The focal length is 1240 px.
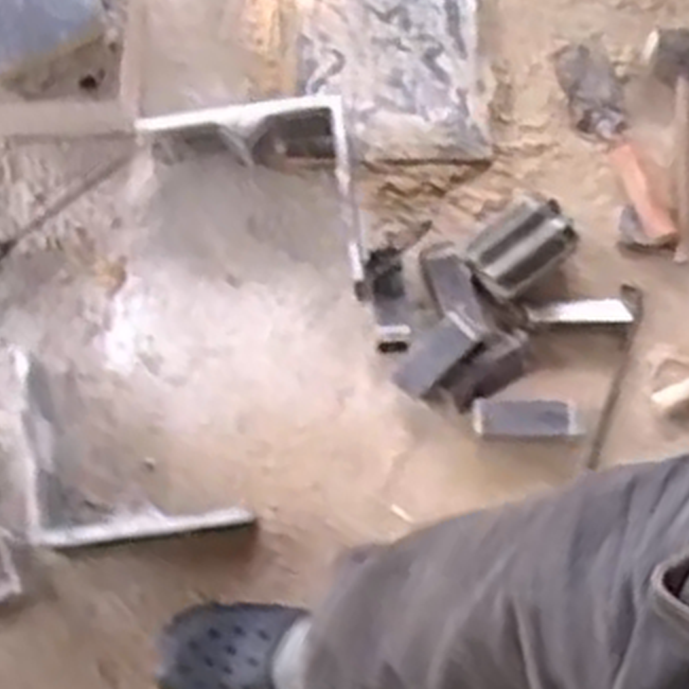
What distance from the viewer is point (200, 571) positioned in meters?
1.376

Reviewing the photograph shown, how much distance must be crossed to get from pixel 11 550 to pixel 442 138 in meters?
0.698

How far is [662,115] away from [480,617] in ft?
3.227

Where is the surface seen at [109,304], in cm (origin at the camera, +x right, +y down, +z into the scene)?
(-27.6, -4.7, 143.6)

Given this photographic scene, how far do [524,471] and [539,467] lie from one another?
0.056ft

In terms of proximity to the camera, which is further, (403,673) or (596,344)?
(596,344)

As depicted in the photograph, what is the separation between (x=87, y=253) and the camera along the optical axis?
1.449 m

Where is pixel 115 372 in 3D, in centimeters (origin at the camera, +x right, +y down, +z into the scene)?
(-26.6, 3.2, 142.3)

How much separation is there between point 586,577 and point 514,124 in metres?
0.983

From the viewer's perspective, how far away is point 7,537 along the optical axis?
53.93 inches

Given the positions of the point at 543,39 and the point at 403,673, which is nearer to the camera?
the point at 403,673

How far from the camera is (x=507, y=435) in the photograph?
1.371m

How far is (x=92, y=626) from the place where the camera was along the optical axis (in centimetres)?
136.9

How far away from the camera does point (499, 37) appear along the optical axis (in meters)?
1.543

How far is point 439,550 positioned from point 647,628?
254 mm

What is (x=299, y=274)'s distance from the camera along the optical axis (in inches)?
57.63

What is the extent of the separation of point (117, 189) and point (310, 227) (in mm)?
235

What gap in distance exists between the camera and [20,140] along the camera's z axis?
1.483 meters

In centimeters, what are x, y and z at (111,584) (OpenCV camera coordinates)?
(-26.1, 26.6, 137.5)

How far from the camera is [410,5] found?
5.041 feet
